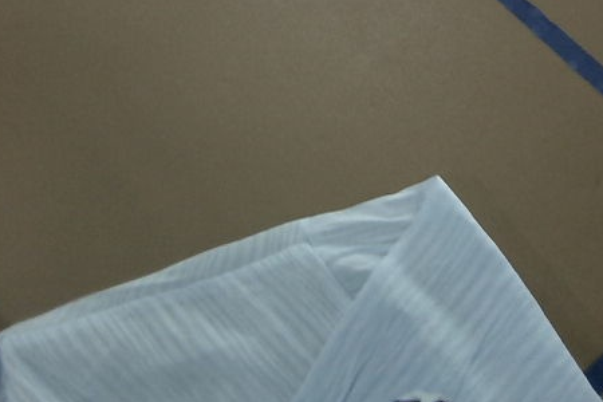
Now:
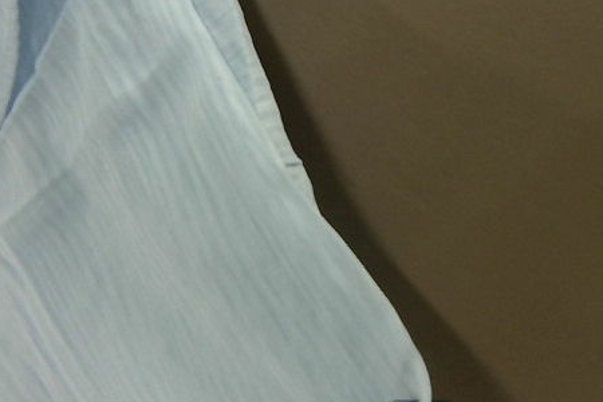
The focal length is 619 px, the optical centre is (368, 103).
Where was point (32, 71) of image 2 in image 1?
out of view
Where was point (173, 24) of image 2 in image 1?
out of view
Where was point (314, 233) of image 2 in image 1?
out of view
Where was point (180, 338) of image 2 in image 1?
out of view
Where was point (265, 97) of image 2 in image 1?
out of view
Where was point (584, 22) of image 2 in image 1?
out of view
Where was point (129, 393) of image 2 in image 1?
out of view
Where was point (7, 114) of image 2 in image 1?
out of view
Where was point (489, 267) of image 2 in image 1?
out of view
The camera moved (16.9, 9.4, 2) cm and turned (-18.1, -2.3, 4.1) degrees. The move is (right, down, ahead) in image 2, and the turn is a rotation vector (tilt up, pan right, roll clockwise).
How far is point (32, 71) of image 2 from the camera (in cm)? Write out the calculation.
In image 1: out of view, so can't triangulate
Depth by eye ≈ 24.4 cm
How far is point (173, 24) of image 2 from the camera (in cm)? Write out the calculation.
In image 1: out of view, so can't triangulate
Depth by eye ≈ 22.9 cm
